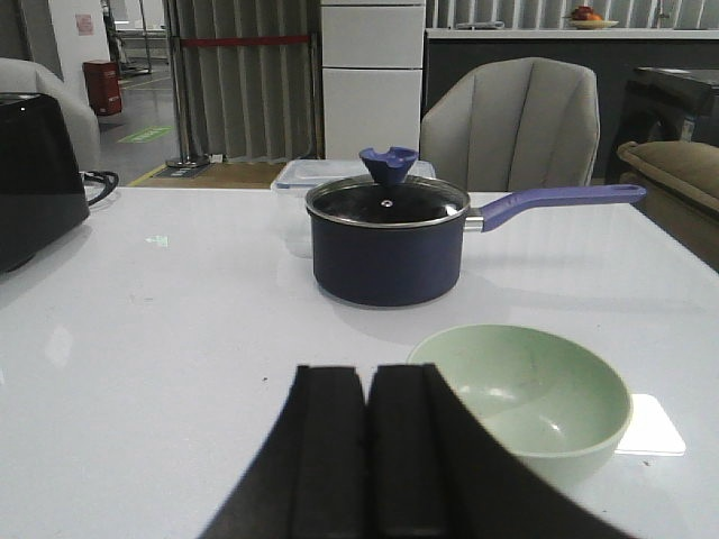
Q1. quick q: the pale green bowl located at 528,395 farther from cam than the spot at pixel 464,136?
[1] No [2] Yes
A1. [1] No

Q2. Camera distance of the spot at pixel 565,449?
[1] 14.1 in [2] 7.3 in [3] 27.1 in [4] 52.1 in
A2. [1] 14.1 in

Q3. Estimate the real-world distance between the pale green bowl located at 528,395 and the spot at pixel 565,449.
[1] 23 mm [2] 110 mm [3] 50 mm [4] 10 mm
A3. [3] 50 mm

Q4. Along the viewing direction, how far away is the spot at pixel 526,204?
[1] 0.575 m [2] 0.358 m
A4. [1] 0.575 m

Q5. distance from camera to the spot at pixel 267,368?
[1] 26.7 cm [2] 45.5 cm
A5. [2] 45.5 cm

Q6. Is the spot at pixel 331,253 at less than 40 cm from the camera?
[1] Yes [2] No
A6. [2] No

